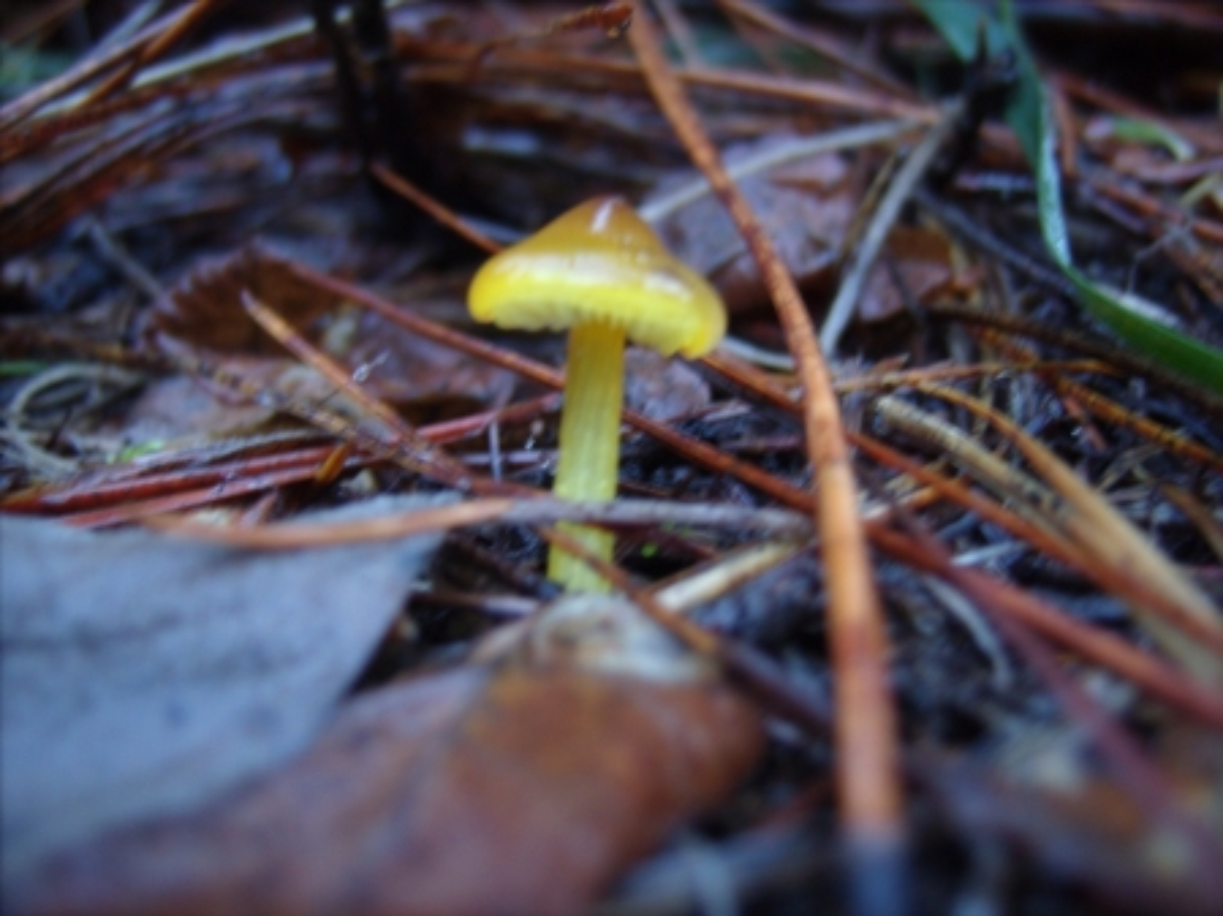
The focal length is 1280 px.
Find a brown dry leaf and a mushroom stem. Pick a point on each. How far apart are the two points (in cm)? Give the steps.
Brown dry leaf: at (335, 332), depth ≈ 18.5 cm
Mushroom stem: at (588, 444), depth ≈ 13.0 cm
Offset in the image plane ≈ 4.1 cm
Depth offset = 18.5 − 13.0 = 5.5 cm
Total distance = √(offset in the image plane² + depth offset²) = √(4.1² + 5.5²) = 6.9 cm
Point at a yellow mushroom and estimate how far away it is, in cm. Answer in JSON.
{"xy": [599, 322], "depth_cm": 12.9}
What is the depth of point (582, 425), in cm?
13.1
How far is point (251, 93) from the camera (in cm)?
19.1
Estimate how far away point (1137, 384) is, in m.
0.146
